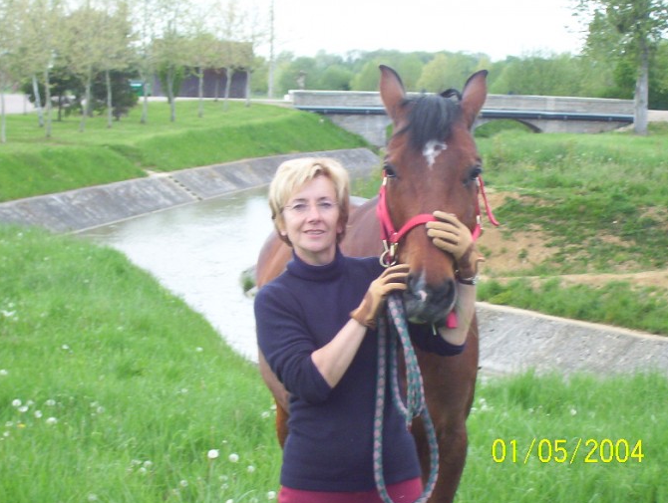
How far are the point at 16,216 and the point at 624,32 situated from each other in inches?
1023

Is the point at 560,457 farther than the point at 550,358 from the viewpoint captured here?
No

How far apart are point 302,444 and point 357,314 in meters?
0.47

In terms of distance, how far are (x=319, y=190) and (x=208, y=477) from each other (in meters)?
2.44

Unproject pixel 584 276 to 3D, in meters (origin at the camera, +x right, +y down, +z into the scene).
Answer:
(3.57, 0.35, 13.15)

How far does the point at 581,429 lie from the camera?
5.45m

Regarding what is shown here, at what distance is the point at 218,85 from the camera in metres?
66.7

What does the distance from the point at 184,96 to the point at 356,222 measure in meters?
66.8

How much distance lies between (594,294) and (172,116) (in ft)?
123

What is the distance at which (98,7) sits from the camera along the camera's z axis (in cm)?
4175

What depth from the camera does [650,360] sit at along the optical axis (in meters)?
10.1

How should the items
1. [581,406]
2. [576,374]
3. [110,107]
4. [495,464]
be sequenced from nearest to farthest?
1. [495,464]
2. [581,406]
3. [576,374]
4. [110,107]

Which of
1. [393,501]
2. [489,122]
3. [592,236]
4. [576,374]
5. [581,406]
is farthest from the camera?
[489,122]

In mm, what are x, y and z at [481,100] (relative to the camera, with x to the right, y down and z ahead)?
(537, -553, 3370)

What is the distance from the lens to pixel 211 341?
1131cm

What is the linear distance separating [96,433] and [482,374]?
6.49 m

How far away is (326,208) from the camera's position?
9.43ft

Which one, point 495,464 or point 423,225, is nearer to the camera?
point 423,225

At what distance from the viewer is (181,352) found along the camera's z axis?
9.26 metres

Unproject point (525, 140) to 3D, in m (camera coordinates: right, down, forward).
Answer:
(5.49, -3.16, 26.40)

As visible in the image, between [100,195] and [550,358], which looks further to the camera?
[100,195]

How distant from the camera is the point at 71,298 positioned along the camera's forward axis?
11376 millimetres

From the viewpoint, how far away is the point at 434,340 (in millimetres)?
2937
